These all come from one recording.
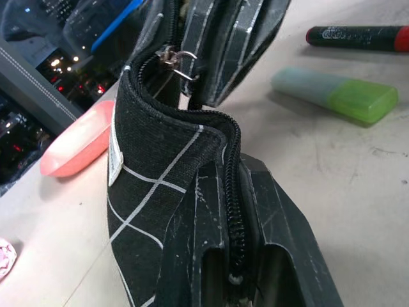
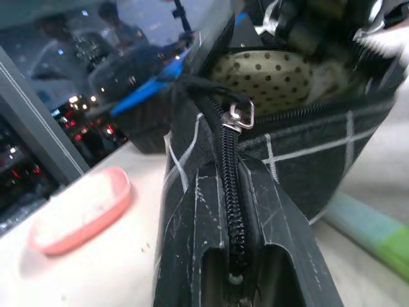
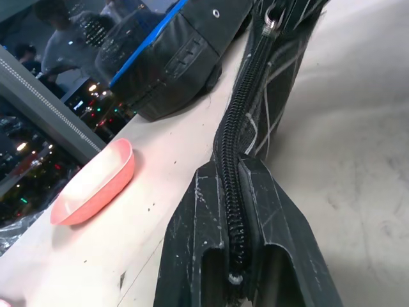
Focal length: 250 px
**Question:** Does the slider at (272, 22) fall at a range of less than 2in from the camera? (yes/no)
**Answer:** No

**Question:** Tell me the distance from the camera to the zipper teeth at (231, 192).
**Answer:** About 2.9in from the camera.

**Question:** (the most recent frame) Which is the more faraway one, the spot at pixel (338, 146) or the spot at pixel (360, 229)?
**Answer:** The spot at pixel (338, 146) sits farther back.

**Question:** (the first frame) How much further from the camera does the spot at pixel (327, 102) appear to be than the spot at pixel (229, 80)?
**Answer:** The spot at pixel (327, 102) is 3.9in farther back.

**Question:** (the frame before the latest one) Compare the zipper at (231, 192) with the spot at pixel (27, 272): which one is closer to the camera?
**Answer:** Looks like the zipper at (231, 192).

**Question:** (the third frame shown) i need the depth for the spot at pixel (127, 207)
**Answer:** About 11.8in from the camera.

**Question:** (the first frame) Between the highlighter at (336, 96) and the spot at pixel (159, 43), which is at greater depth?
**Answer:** The highlighter at (336, 96) is the more distant one.

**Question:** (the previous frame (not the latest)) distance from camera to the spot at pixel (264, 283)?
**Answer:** It's roughly 2.4in from the lens.

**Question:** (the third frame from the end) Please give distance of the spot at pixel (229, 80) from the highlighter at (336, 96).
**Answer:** Roughly 5.1in.

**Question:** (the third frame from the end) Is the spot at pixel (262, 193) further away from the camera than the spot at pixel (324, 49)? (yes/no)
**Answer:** No

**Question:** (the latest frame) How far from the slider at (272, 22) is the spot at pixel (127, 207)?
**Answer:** Around 10.1in.

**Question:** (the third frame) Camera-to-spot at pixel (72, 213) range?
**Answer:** Approximately 12.0in.

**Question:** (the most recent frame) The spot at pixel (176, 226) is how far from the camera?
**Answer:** The camera is 2.5in from the spot at pixel (176, 226).

